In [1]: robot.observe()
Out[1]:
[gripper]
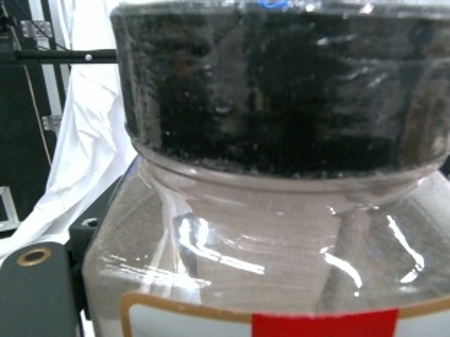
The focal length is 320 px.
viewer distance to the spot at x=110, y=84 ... 5 feet
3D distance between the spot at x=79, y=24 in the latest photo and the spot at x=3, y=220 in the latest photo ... 4 feet
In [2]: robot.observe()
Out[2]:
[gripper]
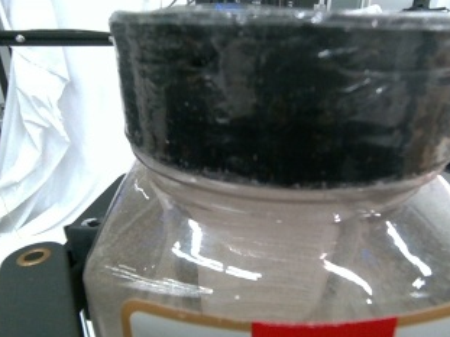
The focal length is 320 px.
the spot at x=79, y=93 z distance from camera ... 5 feet
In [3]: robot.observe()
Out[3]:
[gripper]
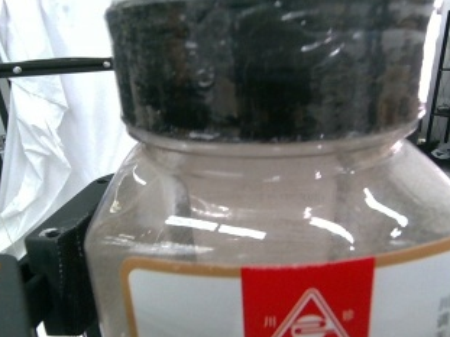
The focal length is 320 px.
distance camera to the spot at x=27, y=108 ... 5 feet
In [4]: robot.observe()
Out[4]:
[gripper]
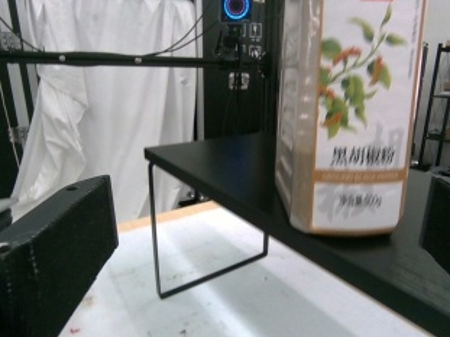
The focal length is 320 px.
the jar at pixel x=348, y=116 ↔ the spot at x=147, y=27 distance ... 6 feet
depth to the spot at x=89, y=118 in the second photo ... 6 feet
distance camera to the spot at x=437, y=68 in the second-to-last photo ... 8 feet
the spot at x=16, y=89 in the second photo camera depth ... 5 feet
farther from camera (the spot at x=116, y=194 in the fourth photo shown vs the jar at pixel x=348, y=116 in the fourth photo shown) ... the spot at x=116, y=194 in the fourth photo shown
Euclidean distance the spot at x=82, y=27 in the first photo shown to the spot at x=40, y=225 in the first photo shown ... 3 feet
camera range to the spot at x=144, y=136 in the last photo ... 6 feet
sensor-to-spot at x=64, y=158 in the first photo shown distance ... 5 feet
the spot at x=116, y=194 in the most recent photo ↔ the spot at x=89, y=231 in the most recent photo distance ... 6 feet
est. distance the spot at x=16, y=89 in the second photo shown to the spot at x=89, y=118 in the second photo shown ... 1 foot
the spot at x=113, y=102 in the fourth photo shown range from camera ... 6 feet
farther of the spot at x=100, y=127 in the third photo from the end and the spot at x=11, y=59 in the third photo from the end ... the spot at x=100, y=127 in the third photo from the end
